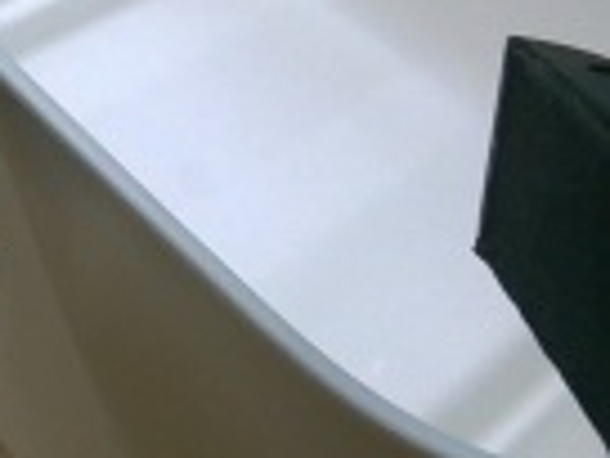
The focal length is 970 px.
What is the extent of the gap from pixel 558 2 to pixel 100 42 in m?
0.133

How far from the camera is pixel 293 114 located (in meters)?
0.284

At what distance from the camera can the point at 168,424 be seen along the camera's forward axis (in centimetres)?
11.6

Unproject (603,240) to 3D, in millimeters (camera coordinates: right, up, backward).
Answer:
(27, -1, -93)

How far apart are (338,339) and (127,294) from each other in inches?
5.81

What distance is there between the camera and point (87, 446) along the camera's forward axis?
0.162m

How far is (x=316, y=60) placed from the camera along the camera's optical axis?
0.980 feet

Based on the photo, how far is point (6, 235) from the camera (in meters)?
0.127

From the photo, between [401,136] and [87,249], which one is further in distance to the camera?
[401,136]

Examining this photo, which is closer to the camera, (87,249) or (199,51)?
(87,249)

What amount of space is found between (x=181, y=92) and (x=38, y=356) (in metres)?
0.142

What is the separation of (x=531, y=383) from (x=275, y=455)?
162 millimetres

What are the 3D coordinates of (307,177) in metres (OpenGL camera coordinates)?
(0.000, 0.015, -0.272)

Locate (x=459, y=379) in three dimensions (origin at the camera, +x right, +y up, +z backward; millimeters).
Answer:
(36, -36, -245)

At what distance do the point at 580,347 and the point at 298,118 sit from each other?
19.3 centimetres

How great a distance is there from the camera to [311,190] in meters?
0.270

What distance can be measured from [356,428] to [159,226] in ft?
0.082

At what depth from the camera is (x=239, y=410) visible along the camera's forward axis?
0.097m

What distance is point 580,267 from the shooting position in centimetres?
9.7

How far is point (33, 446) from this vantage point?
0.188 m
